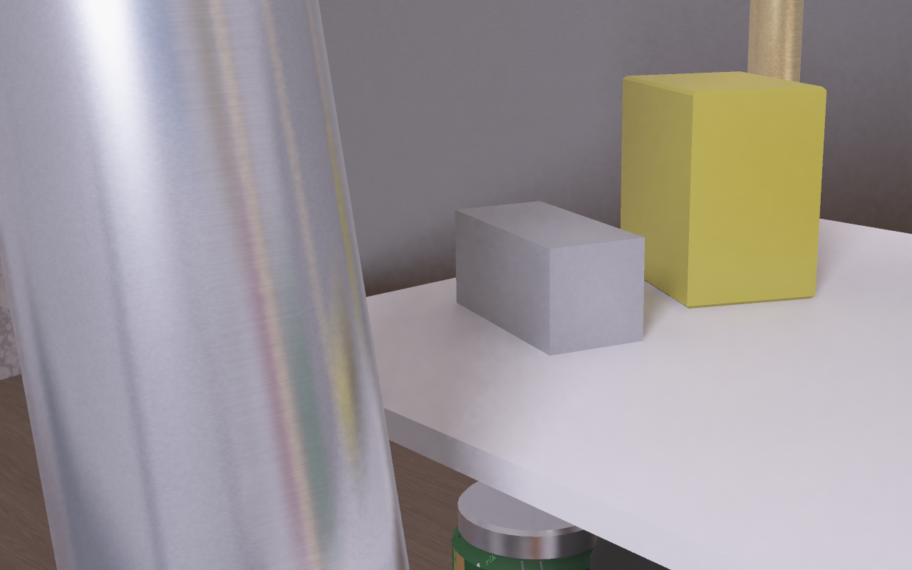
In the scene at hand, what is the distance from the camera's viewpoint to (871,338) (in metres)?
0.315

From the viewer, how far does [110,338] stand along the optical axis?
157 mm

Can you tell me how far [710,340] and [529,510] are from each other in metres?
0.285

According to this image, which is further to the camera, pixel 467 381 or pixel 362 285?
pixel 467 381

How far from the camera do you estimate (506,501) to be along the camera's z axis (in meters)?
0.594

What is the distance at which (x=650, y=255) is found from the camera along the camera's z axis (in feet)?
1.204

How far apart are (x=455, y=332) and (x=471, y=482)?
8.968ft

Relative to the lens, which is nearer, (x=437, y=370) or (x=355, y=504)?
(x=355, y=504)

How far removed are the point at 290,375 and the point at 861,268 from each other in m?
0.266

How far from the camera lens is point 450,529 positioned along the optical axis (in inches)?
109.23

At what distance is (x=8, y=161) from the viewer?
0.528ft

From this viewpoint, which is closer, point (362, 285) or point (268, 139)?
point (268, 139)

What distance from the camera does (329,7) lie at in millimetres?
4340

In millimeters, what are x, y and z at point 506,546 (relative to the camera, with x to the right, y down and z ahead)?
(23, 117, 567)

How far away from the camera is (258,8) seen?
6.36 inches

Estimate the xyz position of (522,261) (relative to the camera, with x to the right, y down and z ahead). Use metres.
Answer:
(0.016, -0.006, 0.313)

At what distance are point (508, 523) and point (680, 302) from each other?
25.0cm
